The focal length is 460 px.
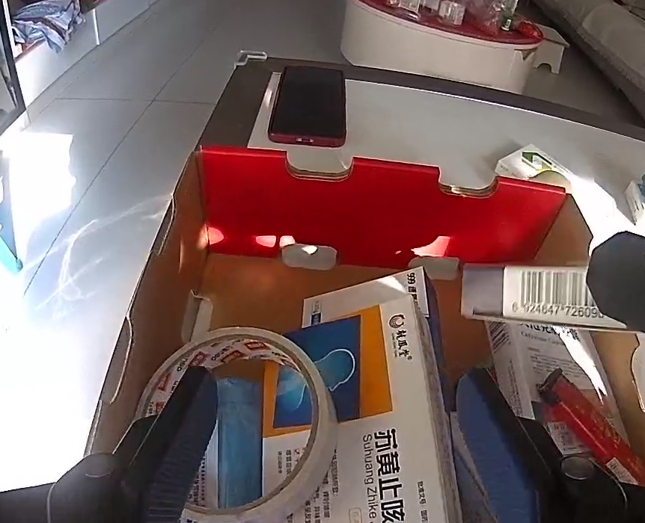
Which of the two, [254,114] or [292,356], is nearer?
[292,356]

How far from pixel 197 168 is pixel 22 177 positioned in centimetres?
118.9

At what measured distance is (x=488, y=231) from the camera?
11.07 inches

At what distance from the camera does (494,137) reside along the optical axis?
461mm

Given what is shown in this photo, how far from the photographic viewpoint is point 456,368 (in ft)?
0.853

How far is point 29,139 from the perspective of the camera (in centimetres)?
123.5

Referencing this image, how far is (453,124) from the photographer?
46.6cm

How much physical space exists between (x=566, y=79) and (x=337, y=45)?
45.59 inches

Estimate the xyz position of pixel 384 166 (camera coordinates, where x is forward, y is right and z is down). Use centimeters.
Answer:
(25.2, 3.5, -5.3)

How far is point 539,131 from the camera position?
492 millimetres

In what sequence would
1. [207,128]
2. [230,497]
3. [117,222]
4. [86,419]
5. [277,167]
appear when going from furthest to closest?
[117,222] → [86,419] → [207,128] → [277,167] → [230,497]

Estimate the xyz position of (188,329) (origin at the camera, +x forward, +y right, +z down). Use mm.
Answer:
(259, -79, 40)

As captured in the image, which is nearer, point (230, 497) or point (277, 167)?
point (230, 497)

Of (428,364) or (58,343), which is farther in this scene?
(58,343)

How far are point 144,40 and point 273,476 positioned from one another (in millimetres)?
2090

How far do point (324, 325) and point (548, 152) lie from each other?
1.280ft

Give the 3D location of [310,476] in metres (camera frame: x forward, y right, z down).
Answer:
(0.151, -0.004, 0.077)

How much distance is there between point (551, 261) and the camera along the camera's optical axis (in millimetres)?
278

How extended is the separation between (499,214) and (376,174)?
0.277ft

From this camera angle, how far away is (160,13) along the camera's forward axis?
2.017 meters

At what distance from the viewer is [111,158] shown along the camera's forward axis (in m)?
1.197

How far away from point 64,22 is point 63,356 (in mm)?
1108

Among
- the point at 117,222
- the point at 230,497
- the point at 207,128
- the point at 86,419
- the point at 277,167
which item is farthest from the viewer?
the point at 117,222
